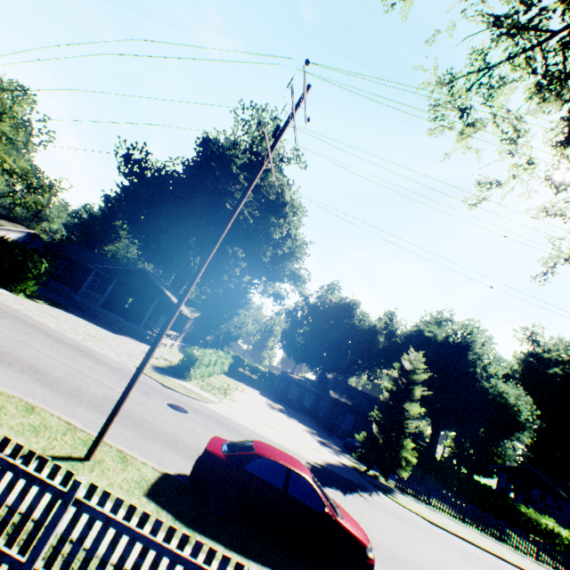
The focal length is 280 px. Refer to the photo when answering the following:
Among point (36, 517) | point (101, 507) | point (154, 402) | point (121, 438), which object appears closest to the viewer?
point (101, 507)

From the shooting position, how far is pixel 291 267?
166 feet

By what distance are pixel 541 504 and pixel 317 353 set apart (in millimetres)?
36592

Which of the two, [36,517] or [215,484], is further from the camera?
[215,484]

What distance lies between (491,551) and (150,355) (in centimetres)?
2039

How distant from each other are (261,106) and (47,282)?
36.1m

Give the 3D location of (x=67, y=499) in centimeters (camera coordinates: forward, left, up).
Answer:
(360, 275, -271)

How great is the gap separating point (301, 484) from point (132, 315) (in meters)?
33.4

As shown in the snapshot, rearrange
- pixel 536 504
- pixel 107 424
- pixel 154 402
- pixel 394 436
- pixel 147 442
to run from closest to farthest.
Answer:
pixel 107 424, pixel 147 442, pixel 154 402, pixel 394 436, pixel 536 504

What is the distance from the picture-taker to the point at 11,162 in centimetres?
5944

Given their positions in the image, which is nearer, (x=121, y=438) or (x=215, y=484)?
(x=215, y=484)

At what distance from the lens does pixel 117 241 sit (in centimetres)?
5050

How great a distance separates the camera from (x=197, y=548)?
11.9ft

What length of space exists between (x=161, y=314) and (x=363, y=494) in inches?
1136

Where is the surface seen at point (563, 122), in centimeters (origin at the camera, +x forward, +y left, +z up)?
(1022, -998, 583)

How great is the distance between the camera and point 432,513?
16.9 m

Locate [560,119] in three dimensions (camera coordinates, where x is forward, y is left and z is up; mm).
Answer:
(10422, -10080, 6041)

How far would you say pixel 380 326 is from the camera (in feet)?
175

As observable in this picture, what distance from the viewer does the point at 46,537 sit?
3.49 meters

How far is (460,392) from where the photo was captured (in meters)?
38.1

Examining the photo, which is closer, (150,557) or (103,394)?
(150,557)

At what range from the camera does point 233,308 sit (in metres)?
45.3

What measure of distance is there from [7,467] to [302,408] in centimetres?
3512
